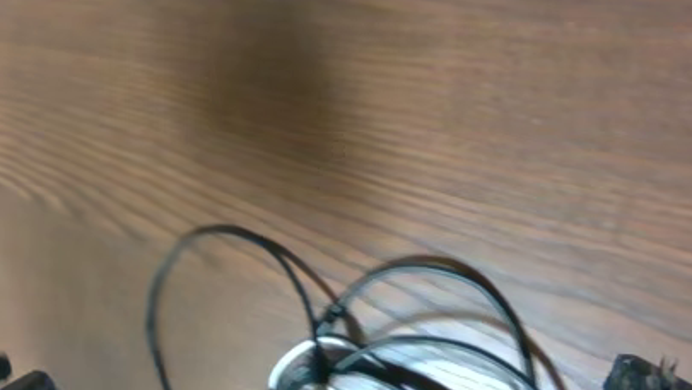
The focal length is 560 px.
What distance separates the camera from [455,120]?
1.047ft

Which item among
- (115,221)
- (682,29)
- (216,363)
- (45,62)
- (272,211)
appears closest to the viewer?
(682,29)

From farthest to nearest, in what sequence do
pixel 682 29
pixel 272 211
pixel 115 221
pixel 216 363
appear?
pixel 115 221 → pixel 216 363 → pixel 272 211 → pixel 682 29

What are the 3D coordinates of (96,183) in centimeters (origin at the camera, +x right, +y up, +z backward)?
(-21.5, 1.0, -46.6)

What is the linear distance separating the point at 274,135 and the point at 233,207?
0.061m

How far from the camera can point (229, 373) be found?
397mm

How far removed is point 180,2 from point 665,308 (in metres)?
0.372

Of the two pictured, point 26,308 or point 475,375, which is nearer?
point 475,375

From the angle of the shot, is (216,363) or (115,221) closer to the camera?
(216,363)

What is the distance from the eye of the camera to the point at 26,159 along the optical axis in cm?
51.3

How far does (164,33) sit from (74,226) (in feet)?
0.633

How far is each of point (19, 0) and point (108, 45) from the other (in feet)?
0.461

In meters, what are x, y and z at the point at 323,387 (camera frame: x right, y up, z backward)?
(-0.015, -0.127, -0.360)

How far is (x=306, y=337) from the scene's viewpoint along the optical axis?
1.202 feet

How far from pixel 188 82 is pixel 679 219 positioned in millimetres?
325

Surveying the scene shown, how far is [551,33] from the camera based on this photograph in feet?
0.968

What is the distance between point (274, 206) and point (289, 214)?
14 mm

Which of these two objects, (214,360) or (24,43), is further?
(24,43)

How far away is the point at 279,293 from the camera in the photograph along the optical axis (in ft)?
1.233

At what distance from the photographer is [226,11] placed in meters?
0.396

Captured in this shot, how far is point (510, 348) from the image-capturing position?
1.000 ft

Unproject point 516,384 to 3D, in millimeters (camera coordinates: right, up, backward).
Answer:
(93, -103, -303)

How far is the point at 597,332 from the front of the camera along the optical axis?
0.934ft
